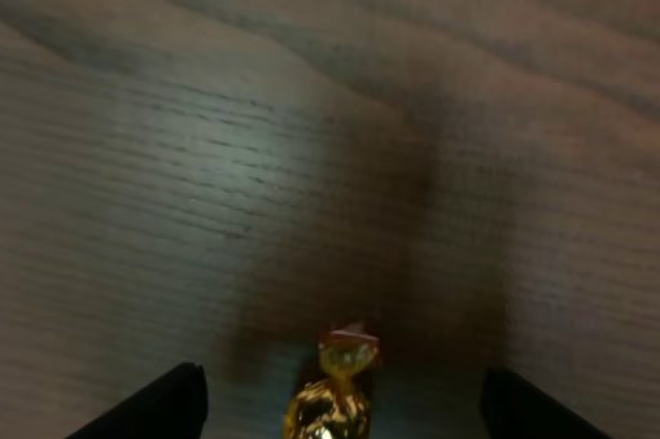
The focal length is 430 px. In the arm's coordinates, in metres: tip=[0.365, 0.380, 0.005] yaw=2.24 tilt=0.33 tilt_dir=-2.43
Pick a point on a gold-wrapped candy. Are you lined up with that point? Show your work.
Gold-wrapped candy: at (331, 402)
Where the gripper would land: (350, 367)
Gap right in the picture ≈ -0.005 m
Gap up in the picture ≈ -0.008 m
Picture right, in the arm's axes = (cos(yaw), sin(yaw)) = (cos(2.24), sin(2.24)) = (-0.620, 0.784)
Picture up, in the arm's axes = (-sin(yaw), cos(yaw)) = (-0.784, -0.620)
Move = gap right × picture right + gap up × picture up = -0.005 × (-0.620, 0.784) + (-0.008) × (-0.784, -0.620) = (0.009, 0.001) m
Target = tip + move = (0.365, 0.380) + (0.009, 0.001) = (0.374, 0.381) m
Distance to move = √(0.009² + 0.001²) = 0.009 m
Lined up (within 0.02 m)? 0.009 < 0.02, so yes
